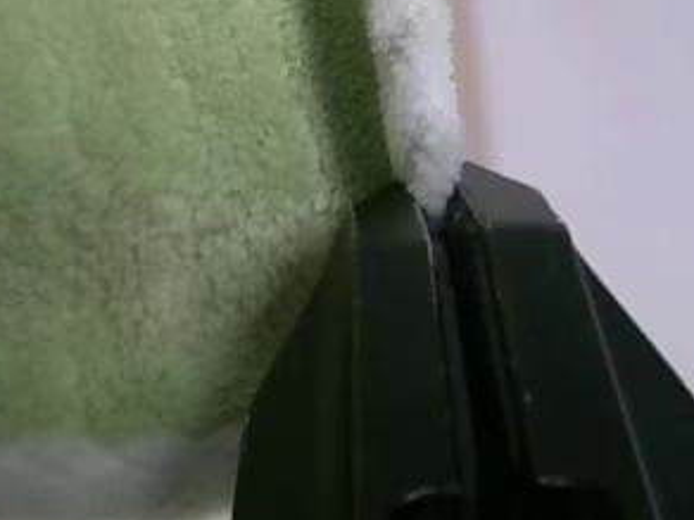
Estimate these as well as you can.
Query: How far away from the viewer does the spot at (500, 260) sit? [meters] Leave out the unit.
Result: 0.073
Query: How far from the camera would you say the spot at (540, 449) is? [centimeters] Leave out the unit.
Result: 6.3
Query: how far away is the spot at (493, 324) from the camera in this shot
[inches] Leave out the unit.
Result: 2.8
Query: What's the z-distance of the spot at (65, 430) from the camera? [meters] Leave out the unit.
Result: 0.089
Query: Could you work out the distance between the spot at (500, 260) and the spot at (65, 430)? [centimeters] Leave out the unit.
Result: 4.4
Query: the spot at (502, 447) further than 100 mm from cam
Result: no
